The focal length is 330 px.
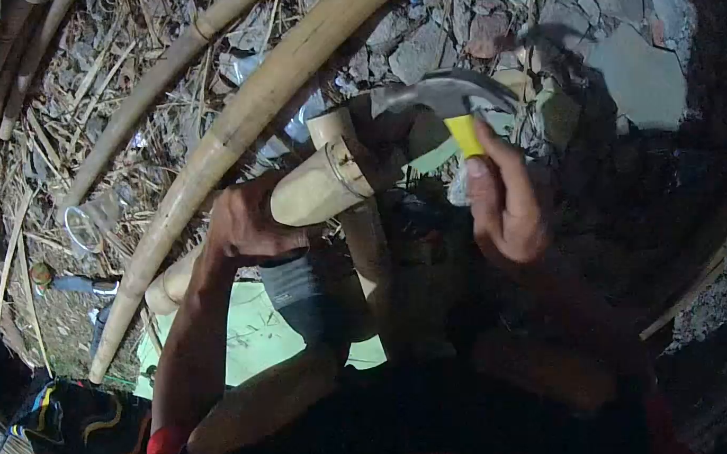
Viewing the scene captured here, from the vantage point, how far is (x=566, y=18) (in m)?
0.297

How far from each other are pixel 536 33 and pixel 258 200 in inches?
16.18

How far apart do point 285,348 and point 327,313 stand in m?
0.208

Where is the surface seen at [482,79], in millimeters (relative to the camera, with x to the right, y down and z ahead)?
(85, -103, 201)

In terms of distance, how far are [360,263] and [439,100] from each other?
301mm

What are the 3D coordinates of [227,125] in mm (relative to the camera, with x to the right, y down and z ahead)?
(-163, -122, 353)

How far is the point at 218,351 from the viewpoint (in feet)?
1.085

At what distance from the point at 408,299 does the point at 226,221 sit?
1.043ft

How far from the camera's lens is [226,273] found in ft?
1.128

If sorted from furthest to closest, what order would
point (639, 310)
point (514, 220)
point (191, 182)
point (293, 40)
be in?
point (639, 310), point (191, 182), point (293, 40), point (514, 220)

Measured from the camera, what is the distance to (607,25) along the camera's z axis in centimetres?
30.0

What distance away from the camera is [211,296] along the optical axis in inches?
12.84

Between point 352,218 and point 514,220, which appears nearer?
point 514,220

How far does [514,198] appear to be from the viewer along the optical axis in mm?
232

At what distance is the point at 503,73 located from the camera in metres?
0.356

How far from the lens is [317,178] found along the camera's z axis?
326 millimetres

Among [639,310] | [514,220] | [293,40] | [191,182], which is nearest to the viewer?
[514,220]

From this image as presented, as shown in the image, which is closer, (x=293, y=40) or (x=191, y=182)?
(x=293, y=40)

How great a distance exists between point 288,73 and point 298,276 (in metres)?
0.283

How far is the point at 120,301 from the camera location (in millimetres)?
546

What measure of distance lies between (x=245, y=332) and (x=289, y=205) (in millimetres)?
399

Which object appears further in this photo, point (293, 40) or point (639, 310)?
point (639, 310)

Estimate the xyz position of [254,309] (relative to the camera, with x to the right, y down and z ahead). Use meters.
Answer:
(-0.208, 0.160, 0.589)
